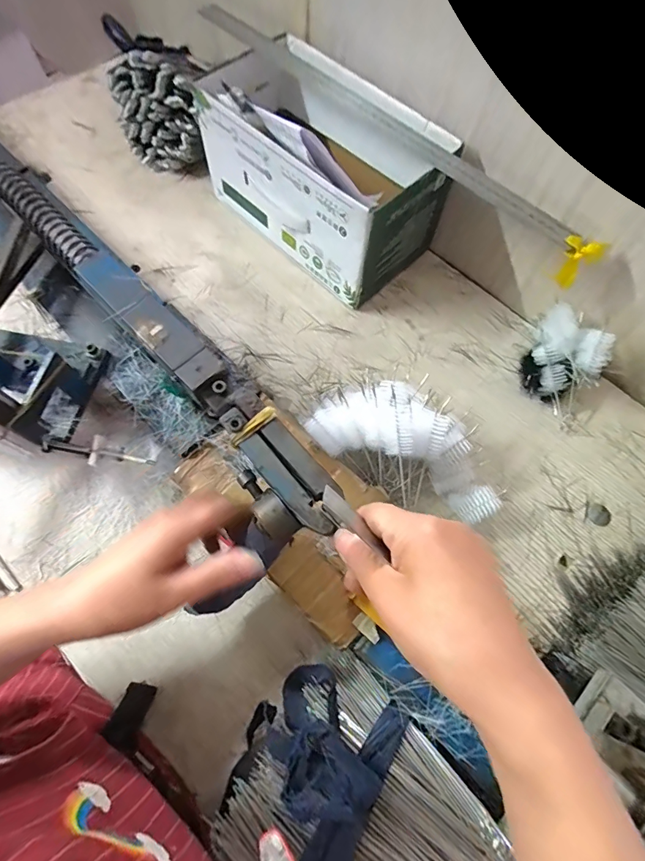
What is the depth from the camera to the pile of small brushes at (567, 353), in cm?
45.5
